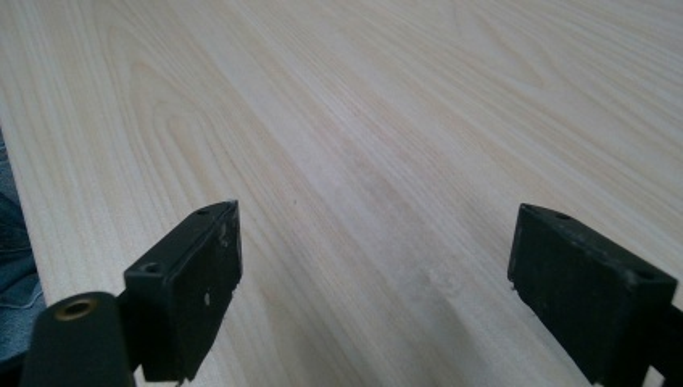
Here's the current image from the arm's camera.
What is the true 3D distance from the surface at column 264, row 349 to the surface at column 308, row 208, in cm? about 5.5 cm
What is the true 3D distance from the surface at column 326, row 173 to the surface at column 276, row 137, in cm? about 3.1 cm
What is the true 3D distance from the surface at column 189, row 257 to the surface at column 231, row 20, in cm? about 19.1 cm
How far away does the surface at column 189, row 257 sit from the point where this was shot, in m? about 0.069 m
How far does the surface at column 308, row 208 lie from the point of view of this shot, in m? about 0.146 m
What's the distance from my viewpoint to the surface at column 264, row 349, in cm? about 11.8 cm
